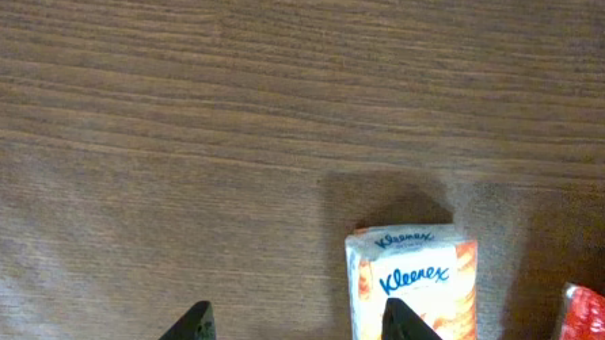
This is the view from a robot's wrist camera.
* **distance from point (307, 123) to point (156, 224) (centimeters):** 8.2
* **3D distance between point (170, 243) and point (229, 45) (centimeters):** 9.3
* **spatial distance point (56, 205) to point (278, 12) (centimeters):** 12.9
